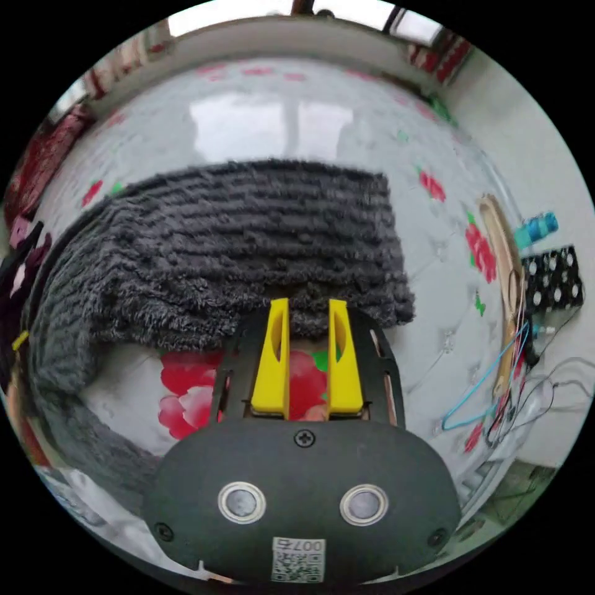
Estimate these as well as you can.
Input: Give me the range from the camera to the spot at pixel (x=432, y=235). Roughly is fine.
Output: About 167 millimeters.
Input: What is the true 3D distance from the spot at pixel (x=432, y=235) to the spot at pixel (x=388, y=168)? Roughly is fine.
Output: 107 millimeters
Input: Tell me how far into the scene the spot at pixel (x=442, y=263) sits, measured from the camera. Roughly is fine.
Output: Maybe 164 millimeters.
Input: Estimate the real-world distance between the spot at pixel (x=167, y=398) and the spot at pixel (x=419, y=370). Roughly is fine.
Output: Roughly 233 millimeters in a straight line.
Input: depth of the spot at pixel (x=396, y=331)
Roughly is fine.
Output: 144 millimeters or so.
